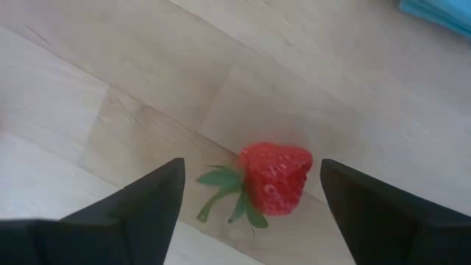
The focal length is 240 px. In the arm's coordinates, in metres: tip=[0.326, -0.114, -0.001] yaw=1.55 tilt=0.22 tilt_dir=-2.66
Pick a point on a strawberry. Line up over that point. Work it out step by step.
Strawberry: at (274, 177)
Going straight down, the gripper lands at: (258, 174)
Offset right in the picture ≈ 0.007 m
Offset up in the picture ≈ 0.002 m
Picture right, in the arm's axes = (cos(yaw), sin(yaw)) = (cos(1.55), sin(1.55)) = (0.021, 1.000)
Picture up, in the arm's axes = (-sin(yaw), cos(yaw)) = (-1.000, 0.021)
Move = offset right × picture right + offset up × picture up = 0.007 × (0.021, 1.000) + 0.002 × (-1.000, 0.021) = (-0.002, 0.007) m
Goal = tip + move = (0.326, -0.114) + (-0.002, 0.007) = (0.324, -0.107) m
Distance to move = √((-0.002)² + 0.007²) = 0.007 m
Lined up already (within 0.02 m)? 0.007 < 0.02, so yes
